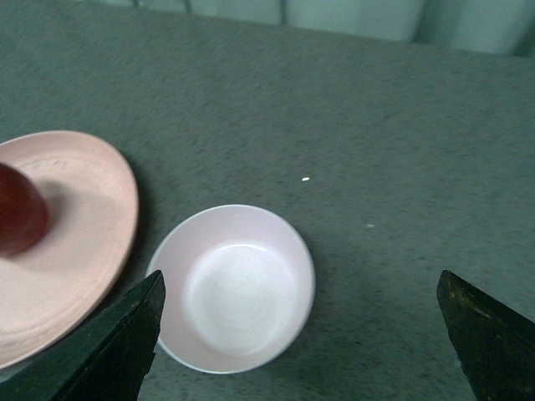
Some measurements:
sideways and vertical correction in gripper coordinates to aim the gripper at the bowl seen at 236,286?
34 mm left, 125 mm down
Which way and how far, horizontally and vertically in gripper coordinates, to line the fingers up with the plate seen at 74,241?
189 mm left, 116 mm down
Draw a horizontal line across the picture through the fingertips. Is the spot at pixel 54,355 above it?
no
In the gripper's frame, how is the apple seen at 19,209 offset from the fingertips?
216 mm left, 72 mm down, 160 mm forward
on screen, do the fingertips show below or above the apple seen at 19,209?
below
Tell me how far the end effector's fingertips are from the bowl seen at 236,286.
around 181 mm
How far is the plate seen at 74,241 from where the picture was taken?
around 310 mm
